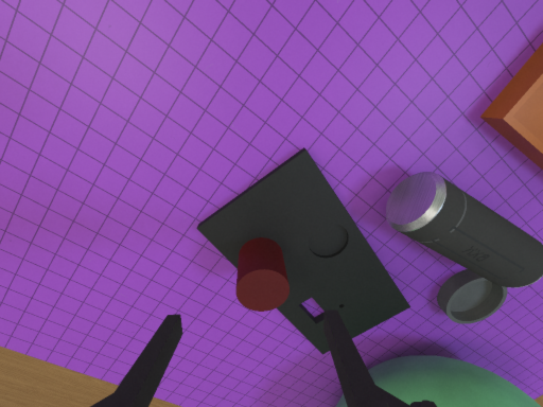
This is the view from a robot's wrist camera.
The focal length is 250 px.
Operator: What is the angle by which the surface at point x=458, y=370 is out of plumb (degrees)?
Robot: 24
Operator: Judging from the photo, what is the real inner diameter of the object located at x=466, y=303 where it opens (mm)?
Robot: 57
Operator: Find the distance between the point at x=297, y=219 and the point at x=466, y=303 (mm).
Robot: 234
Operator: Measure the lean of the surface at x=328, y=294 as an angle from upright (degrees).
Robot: 90
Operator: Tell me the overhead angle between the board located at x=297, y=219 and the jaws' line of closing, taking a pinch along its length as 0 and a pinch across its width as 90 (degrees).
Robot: 55
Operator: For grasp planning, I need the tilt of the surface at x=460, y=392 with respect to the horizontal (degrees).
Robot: 84
